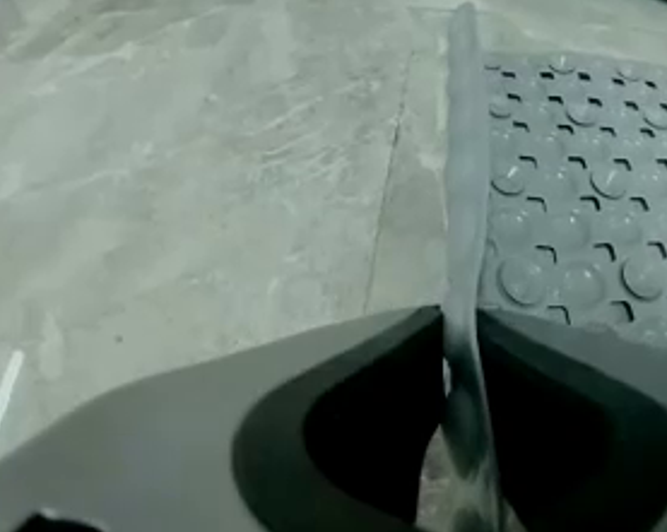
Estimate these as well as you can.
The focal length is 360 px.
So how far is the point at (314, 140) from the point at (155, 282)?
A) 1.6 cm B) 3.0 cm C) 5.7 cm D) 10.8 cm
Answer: D
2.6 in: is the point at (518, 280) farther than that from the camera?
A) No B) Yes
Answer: B
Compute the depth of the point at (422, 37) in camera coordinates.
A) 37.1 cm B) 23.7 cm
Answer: B
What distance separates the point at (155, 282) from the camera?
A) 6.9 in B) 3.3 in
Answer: A
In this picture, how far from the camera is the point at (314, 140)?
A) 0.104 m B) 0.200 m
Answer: B
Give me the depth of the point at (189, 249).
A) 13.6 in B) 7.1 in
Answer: B
